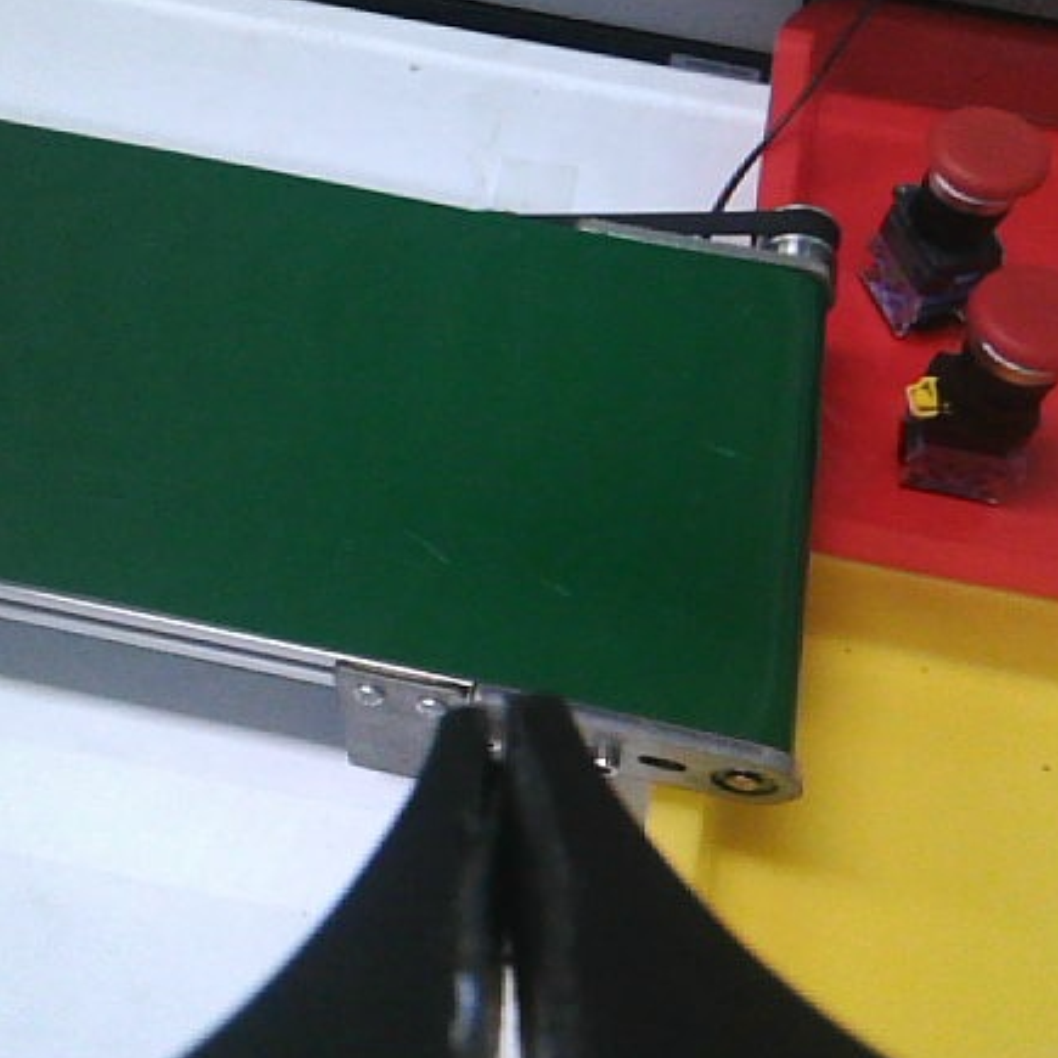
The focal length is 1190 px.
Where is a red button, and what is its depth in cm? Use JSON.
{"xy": [991, 156], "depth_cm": 37.5}
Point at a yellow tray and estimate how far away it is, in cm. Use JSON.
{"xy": [1017, 881], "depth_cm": 33.3}
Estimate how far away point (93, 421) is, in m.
0.320
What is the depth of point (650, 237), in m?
0.362
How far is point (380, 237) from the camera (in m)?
0.357
